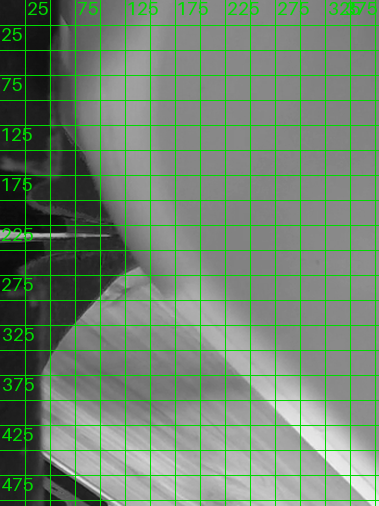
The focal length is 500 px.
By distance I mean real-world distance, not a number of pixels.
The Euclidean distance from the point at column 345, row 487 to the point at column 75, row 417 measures 6.5 inches.
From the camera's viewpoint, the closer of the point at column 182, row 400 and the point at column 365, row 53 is the point at column 365, row 53.
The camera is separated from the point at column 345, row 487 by 9.9 inches.
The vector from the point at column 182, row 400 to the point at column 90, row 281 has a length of 6.8 inches.
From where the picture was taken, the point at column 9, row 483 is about 1.3 inches away.
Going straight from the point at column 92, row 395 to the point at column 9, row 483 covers 10.3 inches.
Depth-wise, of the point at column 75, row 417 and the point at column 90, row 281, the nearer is the point at column 90, row 281.
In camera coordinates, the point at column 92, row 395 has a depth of 11.2 inches.
